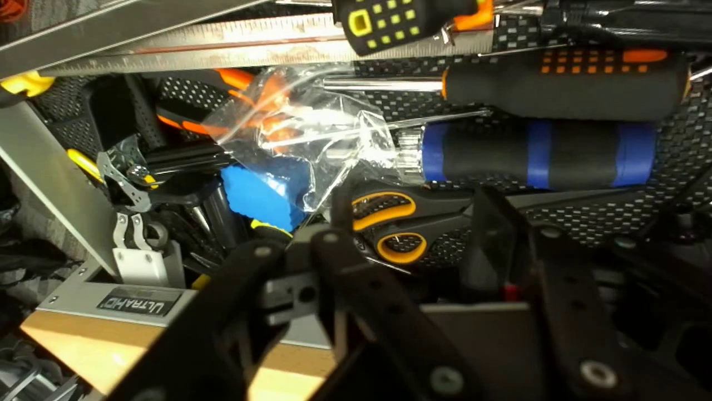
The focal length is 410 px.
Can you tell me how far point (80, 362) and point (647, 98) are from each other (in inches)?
20.35

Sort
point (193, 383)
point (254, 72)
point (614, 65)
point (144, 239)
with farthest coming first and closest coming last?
1. point (144, 239)
2. point (254, 72)
3. point (614, 65)
4. point (193, 383)

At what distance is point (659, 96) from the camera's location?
7.76 inches

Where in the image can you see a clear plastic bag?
(334, 120)

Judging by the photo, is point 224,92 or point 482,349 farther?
point 224,92

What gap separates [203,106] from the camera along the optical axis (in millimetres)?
315

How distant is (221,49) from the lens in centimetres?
25.3

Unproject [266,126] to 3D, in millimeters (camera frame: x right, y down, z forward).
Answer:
(-64, -53, 285)

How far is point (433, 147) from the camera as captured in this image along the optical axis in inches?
10.37

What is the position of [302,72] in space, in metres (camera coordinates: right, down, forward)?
(-0.035, -0.083, 0.262)

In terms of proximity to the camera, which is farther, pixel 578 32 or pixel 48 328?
pixel 48 328

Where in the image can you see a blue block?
(263, 195)

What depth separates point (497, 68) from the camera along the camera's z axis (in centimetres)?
22.3

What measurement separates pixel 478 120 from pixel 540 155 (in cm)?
4.6

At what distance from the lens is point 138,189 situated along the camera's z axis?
1.165ft

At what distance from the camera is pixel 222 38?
0.808 feet

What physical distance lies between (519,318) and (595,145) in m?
0.172

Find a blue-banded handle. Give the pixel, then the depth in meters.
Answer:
(537, 152), 0.236 meters

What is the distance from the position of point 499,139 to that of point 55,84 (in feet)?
1.181

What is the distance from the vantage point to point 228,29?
0.241 metres
